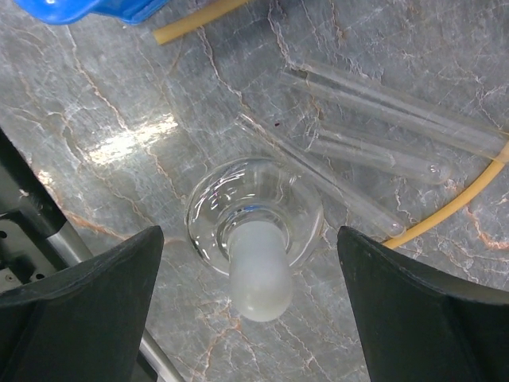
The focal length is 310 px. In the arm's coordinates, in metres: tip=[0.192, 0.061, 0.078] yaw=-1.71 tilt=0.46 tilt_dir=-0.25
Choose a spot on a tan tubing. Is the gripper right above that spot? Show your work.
Tan tubing: at (445, 208)
Where the gripper would land: (249, 235)
Offset right in the picture: about 0.148 m
Offset up in the picture: about -0.023 m, ignoring height (the point only appears above the landing spot because of the viewpoint)
Picture right, in the arm's axes = (cos(yaw), sin(yaw)) = (cos(-1.71), sin(-1.71)) = (-0.139, -0.990)
Picture up, in the arm's axes = (-sin(yaw), cos(yaw)) = (0.990, -0.139)
Move = offset right * picture right + offset up * picture up = 0.148 * (-0.139, -0.990) + (-0.023) * (0.990, -0.139) = (-0.043, -0.143) m
Goal = tip + move = (0.192, 0.061) + (-0.043, -0.143) = (0.149, -0.082) m
Length of the move = sqrt((-0.043)^2 + (-0.143)^2) = 0.149 m
Lined up (within 0.02 m)? 0.149 >= 0.02, so no
